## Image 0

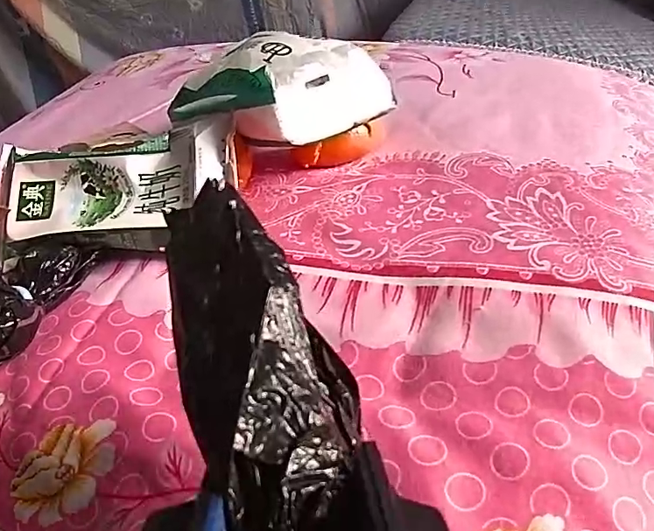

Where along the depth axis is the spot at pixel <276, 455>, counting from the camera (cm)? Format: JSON {"answer_cm": 10}
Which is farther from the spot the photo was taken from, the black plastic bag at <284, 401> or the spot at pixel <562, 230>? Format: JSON {"answer": "spot at pixel <562, 230>"}
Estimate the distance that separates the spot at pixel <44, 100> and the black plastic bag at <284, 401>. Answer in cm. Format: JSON {"answer_cm": 207}
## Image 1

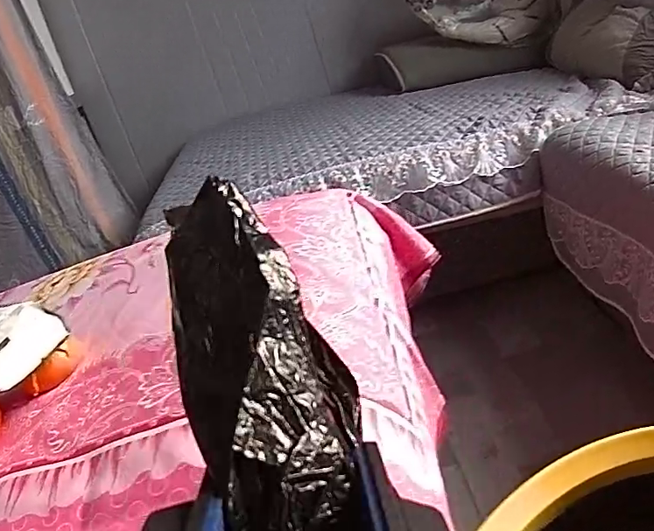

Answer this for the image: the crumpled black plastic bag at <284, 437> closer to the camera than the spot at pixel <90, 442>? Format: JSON {"answer": true}
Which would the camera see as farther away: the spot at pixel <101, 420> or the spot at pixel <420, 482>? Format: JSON {"answer": "spot at pixel <101, 420>"}
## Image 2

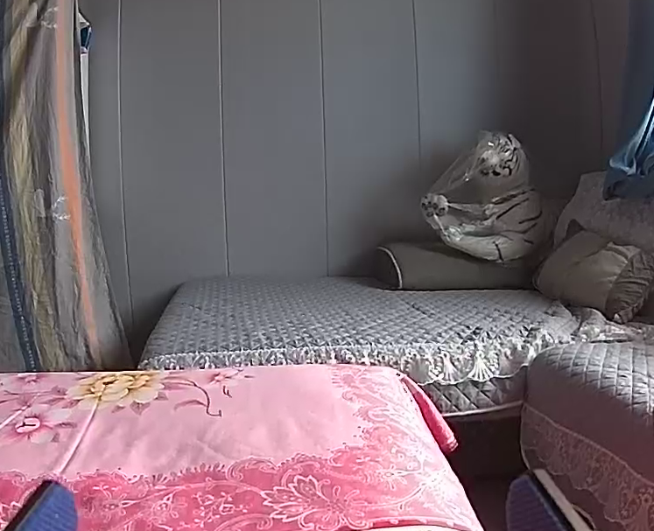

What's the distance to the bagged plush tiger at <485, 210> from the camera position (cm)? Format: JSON {"answer_cm": 199}
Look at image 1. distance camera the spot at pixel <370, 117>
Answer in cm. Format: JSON {"answer_cm": 152}
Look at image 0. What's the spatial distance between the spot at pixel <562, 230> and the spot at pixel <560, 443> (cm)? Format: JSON {"answer_cm": 14}
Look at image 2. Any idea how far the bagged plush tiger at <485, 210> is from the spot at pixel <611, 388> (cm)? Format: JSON {"answer_cm": 114}
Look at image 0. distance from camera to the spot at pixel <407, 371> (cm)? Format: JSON {"answer_cm": 22}
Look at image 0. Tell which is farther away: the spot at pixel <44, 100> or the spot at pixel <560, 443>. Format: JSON {"answer": "spot at pixel <44, 100>"}
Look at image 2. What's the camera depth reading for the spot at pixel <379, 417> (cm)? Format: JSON {"answer_cm": 54}
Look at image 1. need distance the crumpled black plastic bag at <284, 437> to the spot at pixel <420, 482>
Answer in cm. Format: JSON {"answer_cm": 24}
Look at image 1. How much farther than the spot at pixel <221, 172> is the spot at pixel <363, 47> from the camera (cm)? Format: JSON {"answer_cm": 57}
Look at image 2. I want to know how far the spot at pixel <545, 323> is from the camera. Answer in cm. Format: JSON {"answer_cm": 139}
